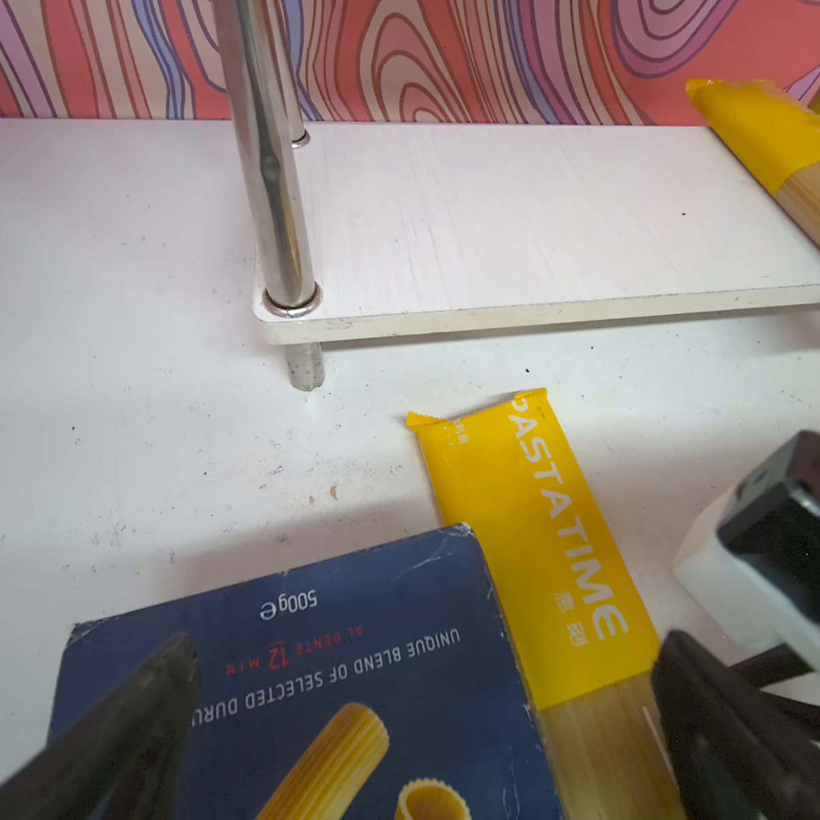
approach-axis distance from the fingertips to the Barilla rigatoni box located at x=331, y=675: 34 mm
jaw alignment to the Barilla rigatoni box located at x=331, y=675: left: 29 mm, down: 52 mm
